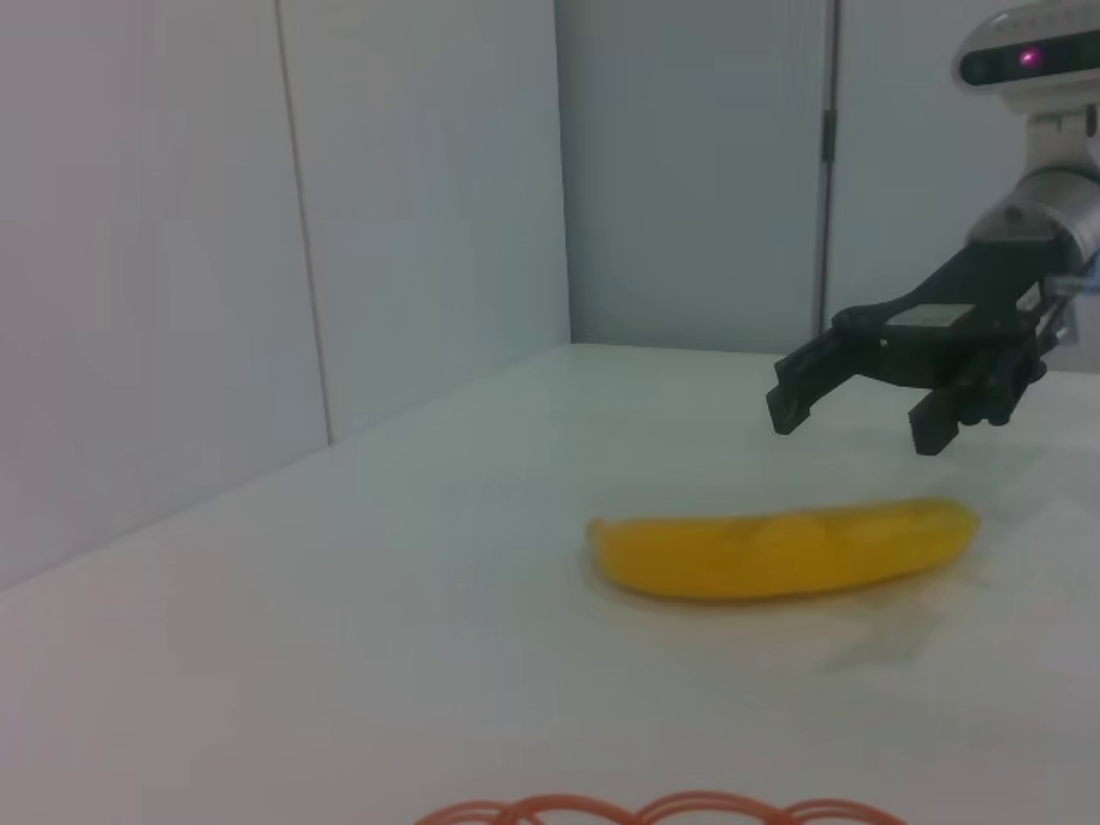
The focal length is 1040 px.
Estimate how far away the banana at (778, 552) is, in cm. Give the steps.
True size ≈ 17.5 cm
Opposite edges: (593, 564), (970, 541)
Apparent size = sqrt((970 - 593)^2 + (564 - 541)^2) = 378 px
Distance from the camera = focal length * true size / apparent size = 1040 * 17.5 / 378 = 48.1 cm
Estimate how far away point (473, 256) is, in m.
0.85
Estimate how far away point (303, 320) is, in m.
0.68
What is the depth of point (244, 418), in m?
0.65
